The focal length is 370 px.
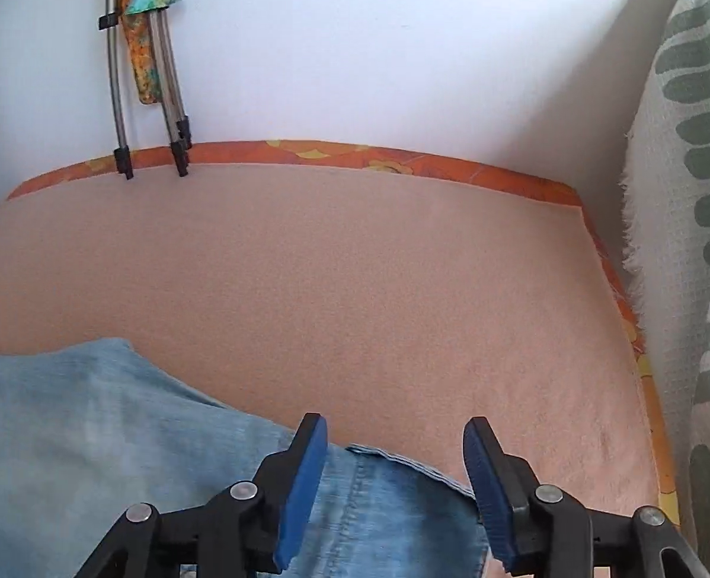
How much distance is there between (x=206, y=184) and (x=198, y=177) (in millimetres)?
29

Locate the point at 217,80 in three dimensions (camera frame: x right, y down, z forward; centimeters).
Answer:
(-20.5, -30.4, 44.1)

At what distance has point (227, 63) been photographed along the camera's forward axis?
0.419 m

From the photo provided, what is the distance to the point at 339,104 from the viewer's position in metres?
0.456

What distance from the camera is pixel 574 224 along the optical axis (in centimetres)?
38.3

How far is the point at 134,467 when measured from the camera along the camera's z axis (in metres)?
0.175

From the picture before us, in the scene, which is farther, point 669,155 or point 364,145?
point 364,145

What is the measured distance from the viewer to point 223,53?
0.407 metres

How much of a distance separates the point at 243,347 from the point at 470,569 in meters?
0.217

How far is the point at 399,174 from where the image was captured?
437 mm

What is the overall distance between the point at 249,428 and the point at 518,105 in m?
0.470

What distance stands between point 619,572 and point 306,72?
53.4cm

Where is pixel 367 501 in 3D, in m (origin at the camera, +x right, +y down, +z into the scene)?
(0.005, 0.112, 0.171)

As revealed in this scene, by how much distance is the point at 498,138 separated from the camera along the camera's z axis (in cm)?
44.5

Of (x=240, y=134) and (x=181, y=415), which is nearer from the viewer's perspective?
(x=181, y=415)

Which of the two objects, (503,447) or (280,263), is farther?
(280,263)

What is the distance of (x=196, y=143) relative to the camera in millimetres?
522
